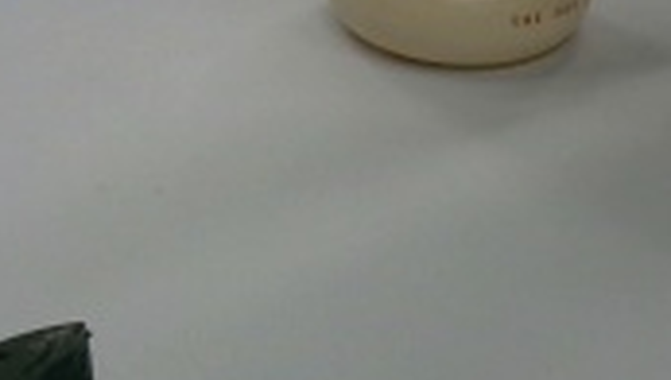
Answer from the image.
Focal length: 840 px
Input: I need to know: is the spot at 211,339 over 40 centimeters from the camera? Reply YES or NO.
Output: NO
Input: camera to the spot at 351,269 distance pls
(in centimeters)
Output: 23.1 centimeters.
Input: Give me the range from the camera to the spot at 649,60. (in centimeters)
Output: Around 32.9 centimeters.
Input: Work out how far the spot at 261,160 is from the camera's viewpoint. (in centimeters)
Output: I'd estimate 27.2 centimeters.
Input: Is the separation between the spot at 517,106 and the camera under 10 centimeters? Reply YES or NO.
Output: NO
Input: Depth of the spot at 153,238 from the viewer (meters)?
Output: Maybe 0.242 meters.
